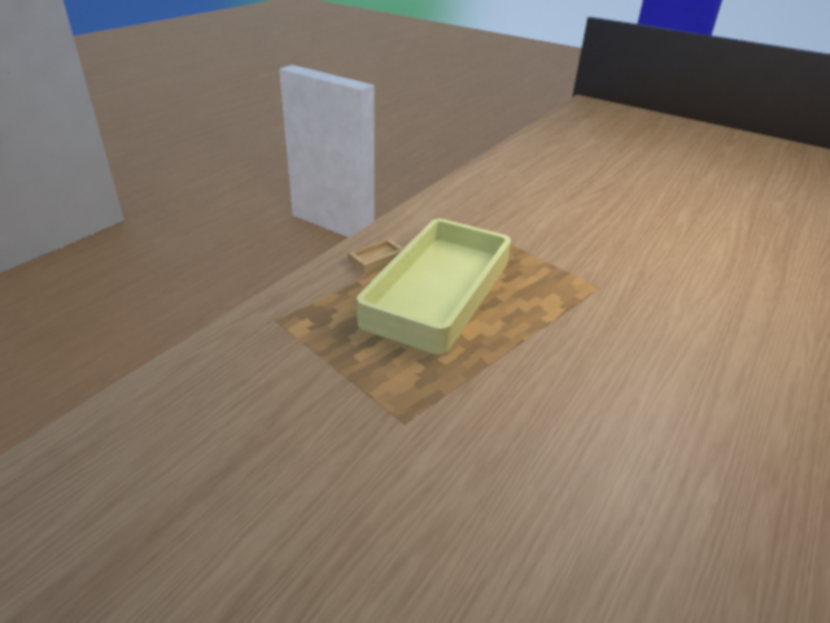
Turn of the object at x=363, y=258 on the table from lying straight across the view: 39 deg
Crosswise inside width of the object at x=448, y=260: 11 cm
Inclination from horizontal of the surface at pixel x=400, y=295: 0 deg
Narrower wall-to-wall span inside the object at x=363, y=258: 3 cm
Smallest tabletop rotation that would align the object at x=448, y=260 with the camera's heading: 24 deg
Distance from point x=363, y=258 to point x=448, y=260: 12 cm
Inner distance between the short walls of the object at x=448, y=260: 23 cm
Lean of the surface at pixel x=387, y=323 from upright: 0 deg
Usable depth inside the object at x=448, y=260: 3 cm
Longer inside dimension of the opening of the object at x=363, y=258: 6 cm
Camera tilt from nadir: 53 deg
